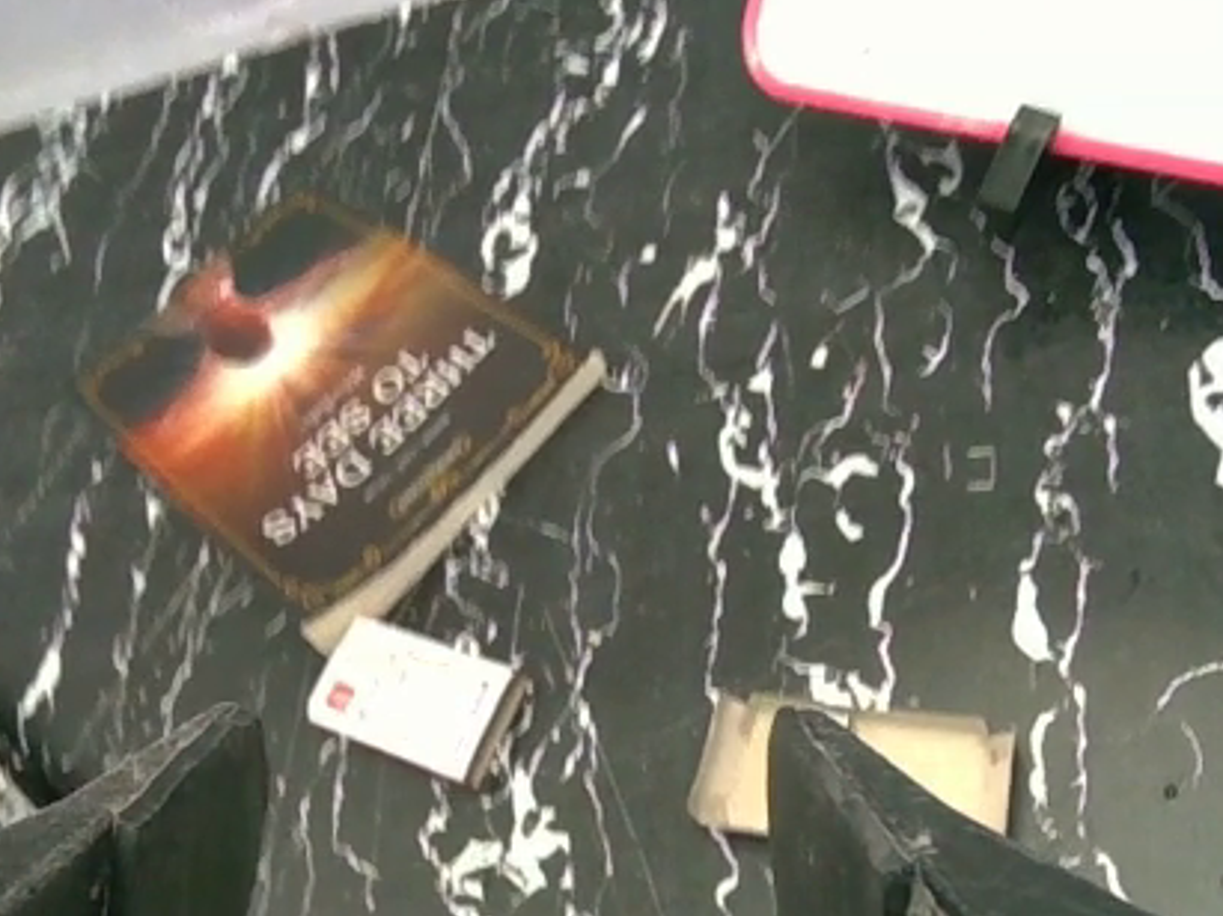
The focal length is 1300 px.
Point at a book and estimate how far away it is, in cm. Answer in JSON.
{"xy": [334, 394], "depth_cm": 50.5}
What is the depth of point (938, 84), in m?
0.409
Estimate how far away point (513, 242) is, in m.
0.522
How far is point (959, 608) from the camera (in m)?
0.375
